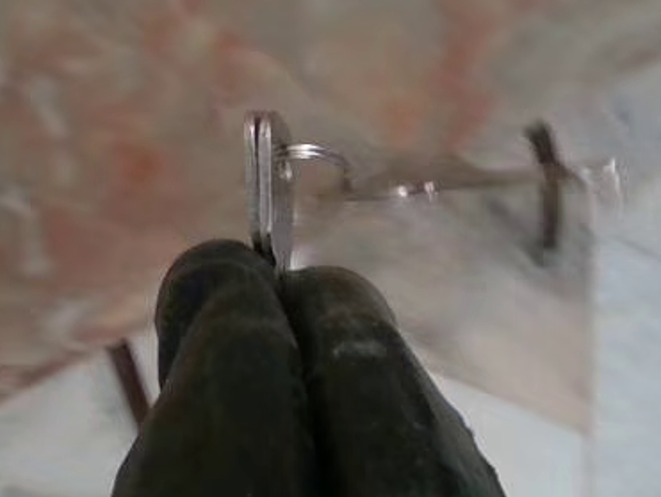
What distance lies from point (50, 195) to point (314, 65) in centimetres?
15.2

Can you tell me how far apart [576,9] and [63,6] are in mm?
342

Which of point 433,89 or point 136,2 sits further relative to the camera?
point 433,89

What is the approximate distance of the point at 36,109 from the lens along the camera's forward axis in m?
0.299

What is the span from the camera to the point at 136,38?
299 mm

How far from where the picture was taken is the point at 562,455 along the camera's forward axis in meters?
0.715

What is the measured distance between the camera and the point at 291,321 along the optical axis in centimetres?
8.0

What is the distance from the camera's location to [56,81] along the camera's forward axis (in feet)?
0.962

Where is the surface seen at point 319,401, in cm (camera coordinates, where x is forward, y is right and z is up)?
(6.5, -0.1, -1.4)

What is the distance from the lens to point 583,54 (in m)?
0.535

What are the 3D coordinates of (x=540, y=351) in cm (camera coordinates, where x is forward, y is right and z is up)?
(76.1, 21.2, -10.5)

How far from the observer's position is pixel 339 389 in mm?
65

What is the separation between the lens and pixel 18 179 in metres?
0.327

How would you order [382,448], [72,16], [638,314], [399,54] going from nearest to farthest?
[382,448] < [72,16] < [399,54] < [638,314]

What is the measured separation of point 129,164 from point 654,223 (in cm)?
64.6

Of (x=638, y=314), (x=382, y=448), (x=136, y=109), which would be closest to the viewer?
(x=382, y=448)

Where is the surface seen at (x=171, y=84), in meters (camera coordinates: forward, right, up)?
(0.333, -0.076, 0.078)

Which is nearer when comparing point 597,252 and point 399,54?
point 399,54

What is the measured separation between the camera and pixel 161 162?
0.375 metres

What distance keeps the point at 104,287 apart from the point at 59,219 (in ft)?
0.290

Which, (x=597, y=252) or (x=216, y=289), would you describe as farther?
(x=597, y=252)

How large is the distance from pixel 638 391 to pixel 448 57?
46.3cm

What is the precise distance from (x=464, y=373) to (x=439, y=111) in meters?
0.346
